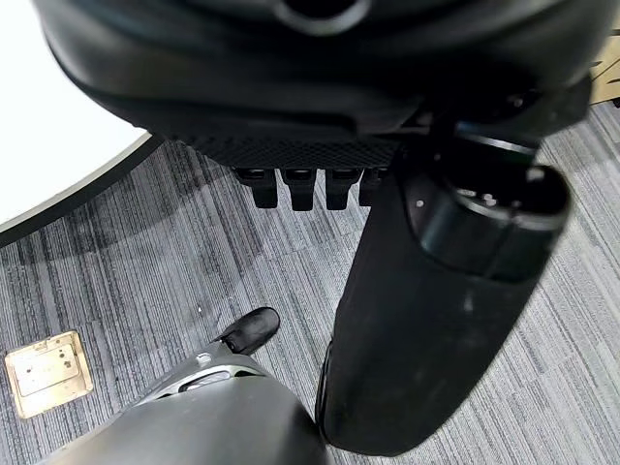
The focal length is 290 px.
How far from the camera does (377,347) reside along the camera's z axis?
0.213ft

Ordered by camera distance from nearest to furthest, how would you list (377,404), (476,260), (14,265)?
(476,260)
(377,404)
(14,265)

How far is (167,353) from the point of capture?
0.564 meters

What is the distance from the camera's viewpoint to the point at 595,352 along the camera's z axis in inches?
29.33

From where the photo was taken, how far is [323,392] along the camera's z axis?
9.3 cm

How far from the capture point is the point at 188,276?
60.6cm

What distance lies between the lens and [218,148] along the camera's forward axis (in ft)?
0.234

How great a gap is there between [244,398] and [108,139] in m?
0.287

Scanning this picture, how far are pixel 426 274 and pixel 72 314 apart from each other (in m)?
0.713

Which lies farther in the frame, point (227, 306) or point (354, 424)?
point (227, 306)

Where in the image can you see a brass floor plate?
(48, 363)

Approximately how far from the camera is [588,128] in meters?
1.035

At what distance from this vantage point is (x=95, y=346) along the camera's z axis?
0.547 metres

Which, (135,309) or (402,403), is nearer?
(402,403)

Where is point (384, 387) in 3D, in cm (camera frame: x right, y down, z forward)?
(1.4, 3.3, 6.8)

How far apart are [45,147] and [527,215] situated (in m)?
0.364

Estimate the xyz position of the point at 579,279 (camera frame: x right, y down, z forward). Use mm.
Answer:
(695, 89, 803)

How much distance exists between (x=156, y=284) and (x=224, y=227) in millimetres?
176
